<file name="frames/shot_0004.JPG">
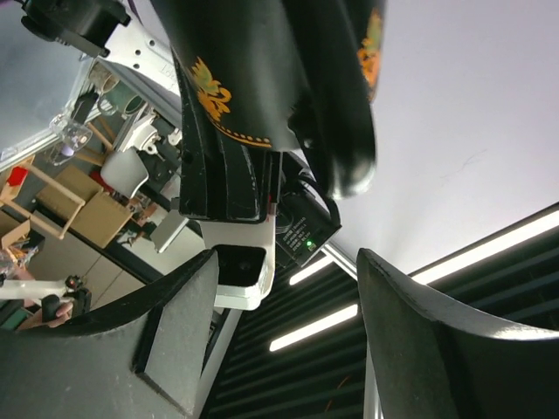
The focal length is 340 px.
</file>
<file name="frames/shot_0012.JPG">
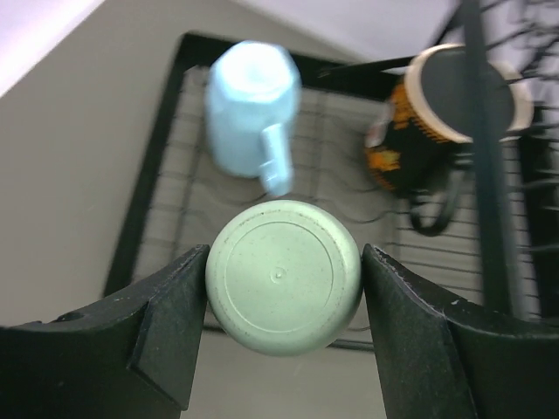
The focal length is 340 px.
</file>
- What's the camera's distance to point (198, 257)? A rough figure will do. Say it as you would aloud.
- Thirteen centimetres
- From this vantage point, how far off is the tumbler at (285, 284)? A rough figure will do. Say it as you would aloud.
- Twelve centimetres
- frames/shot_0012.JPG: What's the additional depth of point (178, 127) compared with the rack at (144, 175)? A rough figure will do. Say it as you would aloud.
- Six centimetres
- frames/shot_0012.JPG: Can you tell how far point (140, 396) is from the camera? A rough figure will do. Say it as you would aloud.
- Eight centimetres
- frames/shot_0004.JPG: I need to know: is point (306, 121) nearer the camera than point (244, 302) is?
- Yes
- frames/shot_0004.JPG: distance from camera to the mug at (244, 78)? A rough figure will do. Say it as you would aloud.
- Thirteen centimetres
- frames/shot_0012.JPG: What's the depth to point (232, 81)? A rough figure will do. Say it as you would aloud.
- Twenty-six centimetres
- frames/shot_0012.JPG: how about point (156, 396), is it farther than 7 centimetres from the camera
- Yes
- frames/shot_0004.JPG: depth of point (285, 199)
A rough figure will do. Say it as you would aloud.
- Thirty-two centimetres
